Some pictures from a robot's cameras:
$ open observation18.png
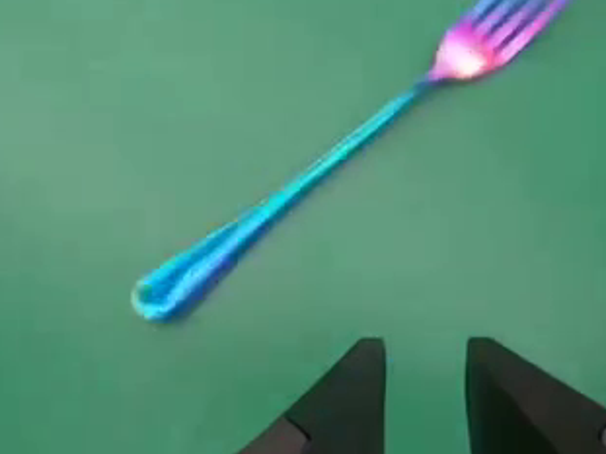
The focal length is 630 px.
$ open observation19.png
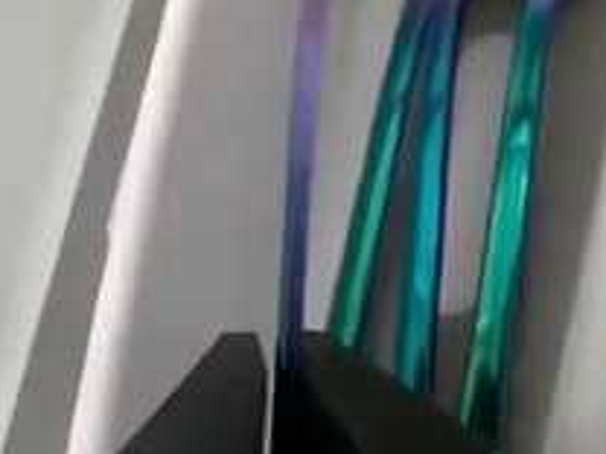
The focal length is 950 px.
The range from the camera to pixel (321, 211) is 144 mm.
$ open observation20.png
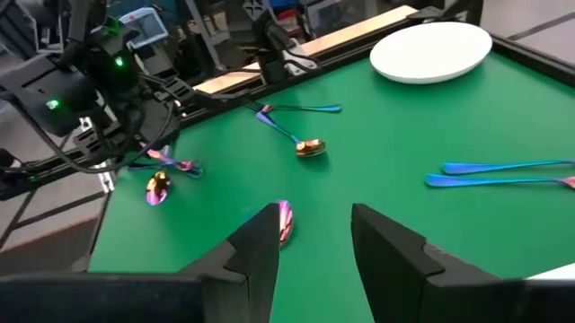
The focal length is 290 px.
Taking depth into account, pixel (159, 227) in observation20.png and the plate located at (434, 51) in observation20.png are 551 mm apart.
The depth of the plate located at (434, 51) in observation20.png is 525 mm.
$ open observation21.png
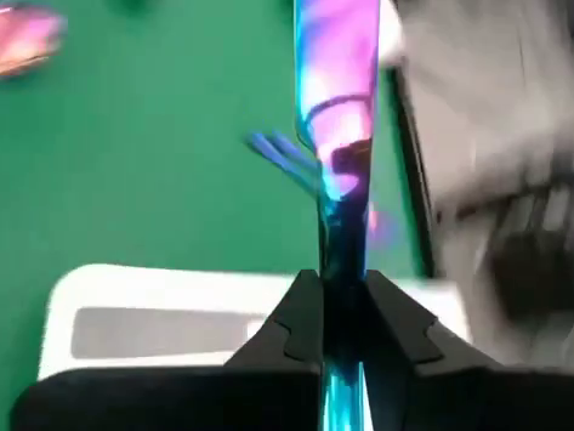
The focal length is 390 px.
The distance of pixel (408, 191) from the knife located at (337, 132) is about 458 mm.
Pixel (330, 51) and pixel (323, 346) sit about 58 mm from each other.
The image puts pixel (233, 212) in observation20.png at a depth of 402 mm.
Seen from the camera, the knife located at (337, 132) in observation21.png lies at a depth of 83 mm.
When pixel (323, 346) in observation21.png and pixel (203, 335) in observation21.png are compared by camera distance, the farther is pixel (203, 335) in observation21.png.
